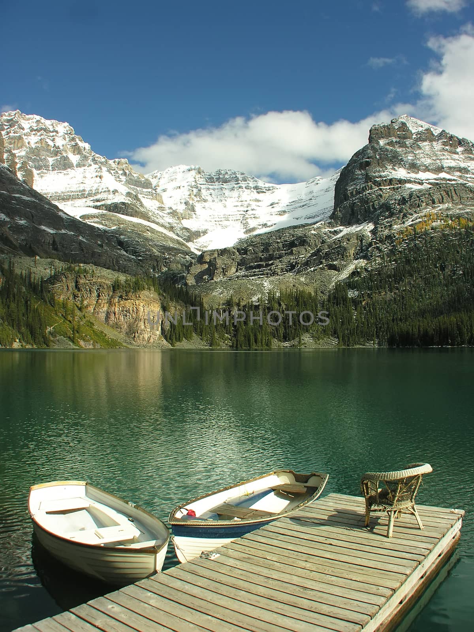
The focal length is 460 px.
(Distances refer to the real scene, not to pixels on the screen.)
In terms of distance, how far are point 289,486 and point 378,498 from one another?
580cm

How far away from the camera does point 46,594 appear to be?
13758 millimetres

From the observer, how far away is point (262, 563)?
12047mm

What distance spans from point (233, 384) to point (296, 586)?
5820cm

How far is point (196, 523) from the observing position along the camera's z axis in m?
15.0

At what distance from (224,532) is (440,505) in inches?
426

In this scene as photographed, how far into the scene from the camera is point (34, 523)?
51.8ft

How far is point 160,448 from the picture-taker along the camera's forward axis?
31531 millimetres

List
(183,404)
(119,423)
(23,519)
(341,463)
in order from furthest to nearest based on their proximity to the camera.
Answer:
(183,404) > (119,423) > (341,463) > (23,519)

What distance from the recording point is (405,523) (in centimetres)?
1505

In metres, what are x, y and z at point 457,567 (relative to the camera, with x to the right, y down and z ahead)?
(7.25, 8.25, 15.06)

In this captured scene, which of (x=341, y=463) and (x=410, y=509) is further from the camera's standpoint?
(x=341, y=463)

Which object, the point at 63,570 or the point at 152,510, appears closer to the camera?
the point at 63,570

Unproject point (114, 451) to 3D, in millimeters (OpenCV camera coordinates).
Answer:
(-8205, 9077, 30672)

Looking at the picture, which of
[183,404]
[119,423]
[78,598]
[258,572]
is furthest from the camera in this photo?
[183,404]

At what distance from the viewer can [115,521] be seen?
15984mm

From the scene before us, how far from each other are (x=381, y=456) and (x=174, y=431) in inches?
634

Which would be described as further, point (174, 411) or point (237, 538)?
point (174, 411)

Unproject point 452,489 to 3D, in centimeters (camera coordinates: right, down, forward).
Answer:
(1048, 846, 2230)

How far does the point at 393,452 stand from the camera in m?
30.2

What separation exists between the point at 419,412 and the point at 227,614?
38710 mm

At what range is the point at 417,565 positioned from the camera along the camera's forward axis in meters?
12.1

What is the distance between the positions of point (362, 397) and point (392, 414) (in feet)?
36.5
